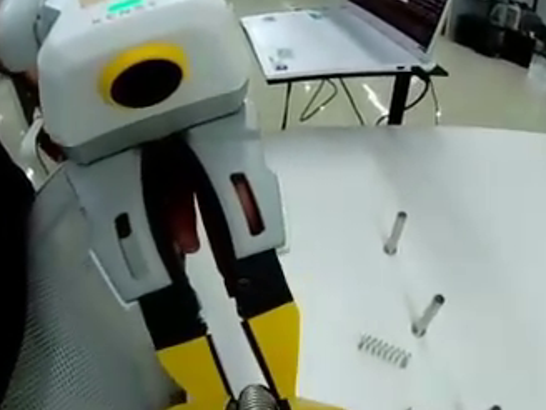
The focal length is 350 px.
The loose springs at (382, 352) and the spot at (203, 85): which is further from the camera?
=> loose springs at (382, 352)
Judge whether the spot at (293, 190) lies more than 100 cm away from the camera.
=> No.
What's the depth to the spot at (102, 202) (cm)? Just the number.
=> 12.9
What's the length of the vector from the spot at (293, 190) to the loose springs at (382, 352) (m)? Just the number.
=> 0.246
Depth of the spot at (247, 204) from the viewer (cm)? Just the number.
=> 14.1
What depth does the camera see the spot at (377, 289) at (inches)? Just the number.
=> 14.0
